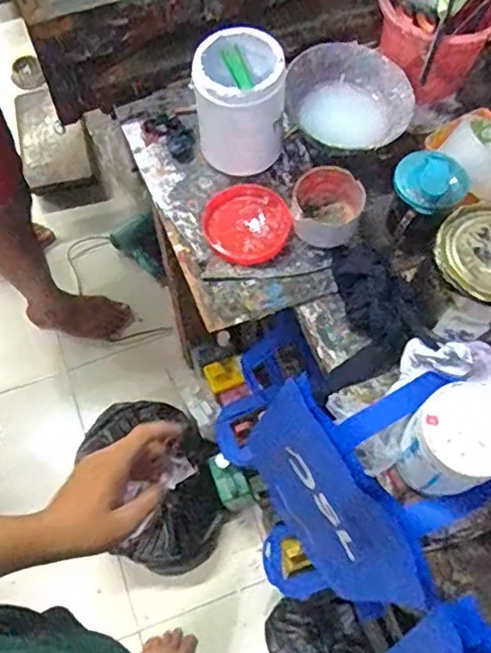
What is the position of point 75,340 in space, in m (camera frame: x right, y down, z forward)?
(-0.433, 0.036, 1.550)

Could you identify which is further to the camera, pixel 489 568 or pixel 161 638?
pixel 161 638

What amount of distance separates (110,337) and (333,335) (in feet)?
3.229

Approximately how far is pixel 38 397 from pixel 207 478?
0.511 meters

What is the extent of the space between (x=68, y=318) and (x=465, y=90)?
3.527 ft

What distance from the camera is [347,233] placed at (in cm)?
71.9

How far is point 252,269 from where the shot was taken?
2.351 ft

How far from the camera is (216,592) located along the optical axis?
131.3 cm

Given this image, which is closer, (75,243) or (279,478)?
(279,478)

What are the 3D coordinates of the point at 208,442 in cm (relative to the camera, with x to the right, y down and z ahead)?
(-7.5, 23.8, 125.6)

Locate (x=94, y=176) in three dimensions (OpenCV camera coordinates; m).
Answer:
(-0.407, -0.404, 1.622)

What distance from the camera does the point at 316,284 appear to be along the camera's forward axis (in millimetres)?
708

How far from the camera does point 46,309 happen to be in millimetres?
1520

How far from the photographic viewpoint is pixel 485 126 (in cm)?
72.8

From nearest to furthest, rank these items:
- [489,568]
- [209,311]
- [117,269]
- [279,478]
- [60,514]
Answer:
[60,514] → [489,568] → [209,311] → [279,478] → [117,269]

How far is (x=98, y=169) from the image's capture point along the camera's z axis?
160.7 cm

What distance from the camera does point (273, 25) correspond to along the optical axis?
2.688 ft

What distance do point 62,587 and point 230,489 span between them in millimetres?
435

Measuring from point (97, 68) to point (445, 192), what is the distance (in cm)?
46.2

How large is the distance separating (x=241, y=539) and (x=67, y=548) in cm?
89.4

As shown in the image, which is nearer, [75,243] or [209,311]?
[209,311]

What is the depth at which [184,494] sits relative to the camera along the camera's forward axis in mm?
1255

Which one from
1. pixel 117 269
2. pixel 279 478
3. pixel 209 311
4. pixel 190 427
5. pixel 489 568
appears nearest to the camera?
pixel 489 568
